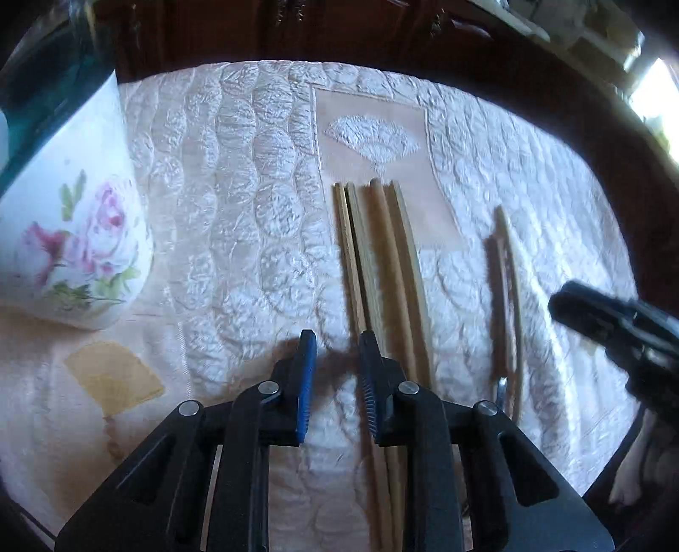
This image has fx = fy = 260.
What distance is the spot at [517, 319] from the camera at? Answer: Roughly 0.154 meters
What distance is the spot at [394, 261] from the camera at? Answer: Roughly 0.152 meters
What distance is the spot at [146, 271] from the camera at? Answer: Roughly 0.124 meters
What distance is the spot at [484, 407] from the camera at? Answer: Roughly 0.066 meters
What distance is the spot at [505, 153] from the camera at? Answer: Roughly 0.213 meters
